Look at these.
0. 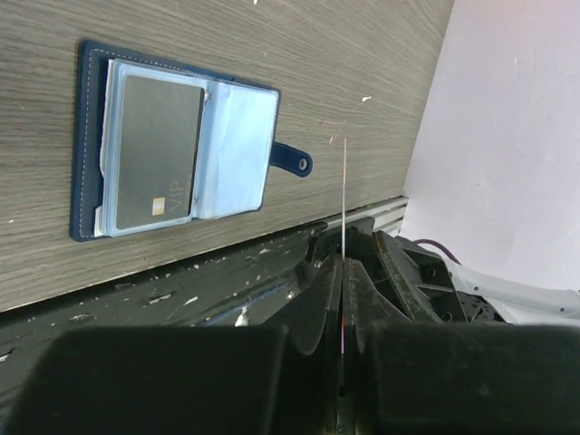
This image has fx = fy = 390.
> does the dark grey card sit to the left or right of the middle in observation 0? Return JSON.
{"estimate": "left"}
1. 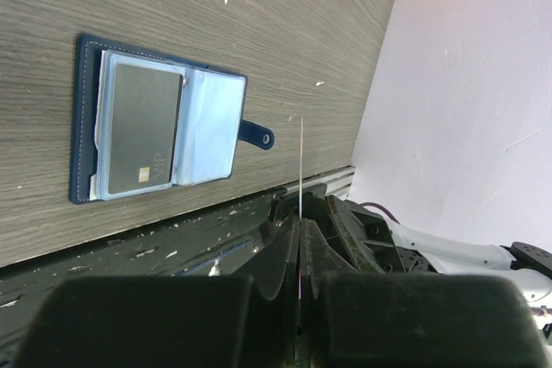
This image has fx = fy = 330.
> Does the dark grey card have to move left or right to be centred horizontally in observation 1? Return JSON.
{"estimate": "right"}
